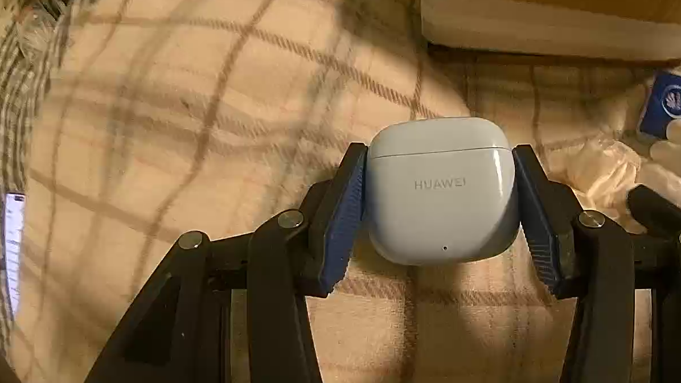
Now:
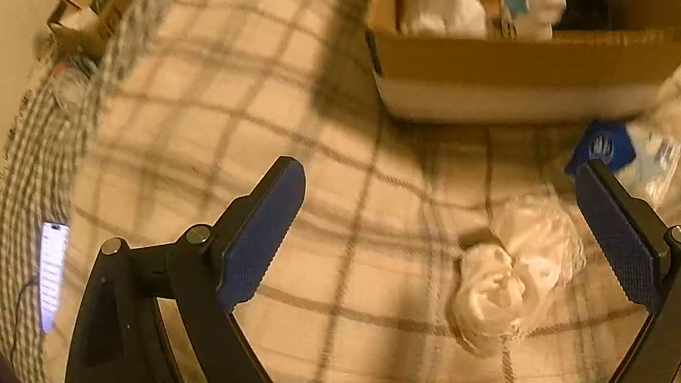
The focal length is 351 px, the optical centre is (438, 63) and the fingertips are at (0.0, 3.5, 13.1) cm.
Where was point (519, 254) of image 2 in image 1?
[600, 198]
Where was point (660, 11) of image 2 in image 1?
out of view
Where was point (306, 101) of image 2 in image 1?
[333, 18]
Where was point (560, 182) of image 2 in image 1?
[614, 125]
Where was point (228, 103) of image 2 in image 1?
[231, 19]
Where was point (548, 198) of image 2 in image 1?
[616, 140]
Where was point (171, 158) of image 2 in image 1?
[154, 92]
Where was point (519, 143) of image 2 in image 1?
[564, 81]
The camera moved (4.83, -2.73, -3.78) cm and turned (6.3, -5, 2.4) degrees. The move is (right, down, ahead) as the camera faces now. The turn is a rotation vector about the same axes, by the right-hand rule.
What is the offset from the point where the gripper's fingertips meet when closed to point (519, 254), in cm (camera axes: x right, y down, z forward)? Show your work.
Same point in image 1: (600, 198)
Lens distortion: too large to triangulate
Depth by eye ≈ 17.2 cm
Right of the camera ≈ 4.5 cm
Down from the camera ≈ 10.7 cm
From the fingertips = (right, down, depth) − fingertips = (4.5, 10.7, 17.2) − (0.0, 3.5, 13.1) = (4.5, 7.2, 4.1) cm
If I closed now, would that point be between the fingertips? no
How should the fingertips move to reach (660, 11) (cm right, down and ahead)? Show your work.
Same point in image 1: out of view, so can't triangulate
Depth by eye ≈ 22.6 cm
Right of the camera ≈ 16.9 cm
Down from the camera ≈ -4.0 cm
From the fingertips = (right, down, depth) − fingertips = (16.9, -4.0, 22.6) − (0.0, 3.5, 13.1) = (16.9, -7.5, 9.5) cm
If I closed now, would that point be between the fingertips? no
